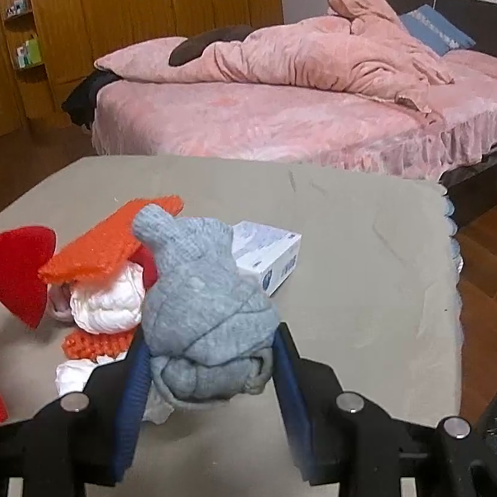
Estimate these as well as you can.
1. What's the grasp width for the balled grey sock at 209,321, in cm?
4
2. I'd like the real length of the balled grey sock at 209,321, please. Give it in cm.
6
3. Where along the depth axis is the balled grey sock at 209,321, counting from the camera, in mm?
97
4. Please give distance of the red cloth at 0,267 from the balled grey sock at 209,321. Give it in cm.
16
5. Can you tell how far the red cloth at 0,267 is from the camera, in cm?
20
